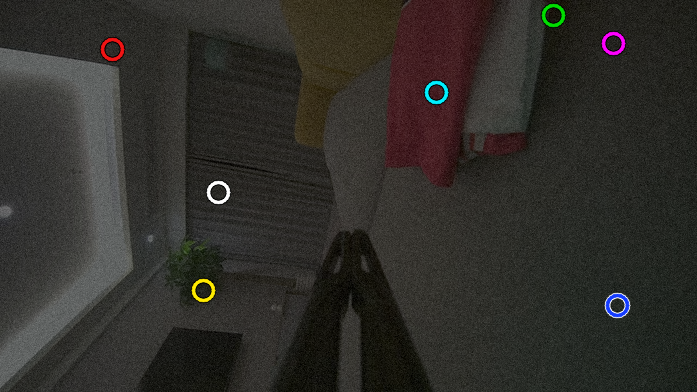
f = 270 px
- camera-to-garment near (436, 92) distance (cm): 20.2
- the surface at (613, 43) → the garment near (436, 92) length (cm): 10.4
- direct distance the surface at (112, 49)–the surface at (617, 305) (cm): 350.7
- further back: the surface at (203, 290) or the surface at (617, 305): surface at (203, 290)
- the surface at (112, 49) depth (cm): 230.3
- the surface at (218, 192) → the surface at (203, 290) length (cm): 136.3
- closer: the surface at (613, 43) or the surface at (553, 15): surface at (613, 43)
